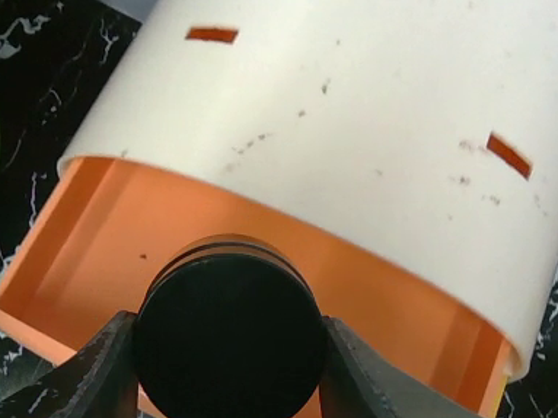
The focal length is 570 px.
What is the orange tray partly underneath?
The curved white cover

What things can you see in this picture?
A white cover, an orange tray, a round black object, a dark marbled surface

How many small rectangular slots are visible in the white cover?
Two

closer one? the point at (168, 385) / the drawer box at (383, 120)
Going with the point at (168, 385).

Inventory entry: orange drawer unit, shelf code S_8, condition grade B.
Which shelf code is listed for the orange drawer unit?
The shelf code listed for the orange drawer unit is S_8.

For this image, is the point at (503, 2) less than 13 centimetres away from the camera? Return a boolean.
False

